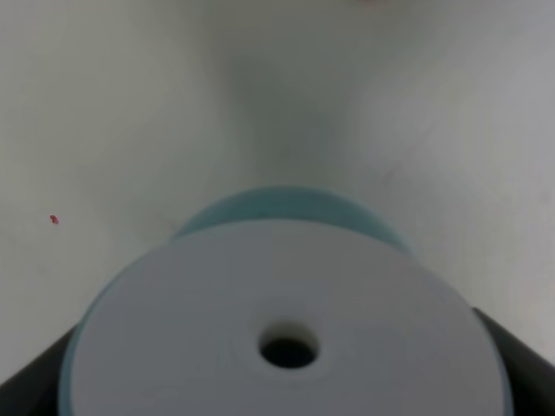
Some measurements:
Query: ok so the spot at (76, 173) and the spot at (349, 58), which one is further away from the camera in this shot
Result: the spot at (76, 173)
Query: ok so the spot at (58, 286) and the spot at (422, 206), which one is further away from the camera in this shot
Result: the spot at (58, 286)
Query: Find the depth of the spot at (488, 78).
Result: 193 mm
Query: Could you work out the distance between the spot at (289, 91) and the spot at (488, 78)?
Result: 71 mm
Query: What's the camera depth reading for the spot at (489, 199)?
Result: 205 mm
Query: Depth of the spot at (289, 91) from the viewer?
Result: 212 mm
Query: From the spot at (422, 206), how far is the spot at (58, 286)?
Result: 174 mm
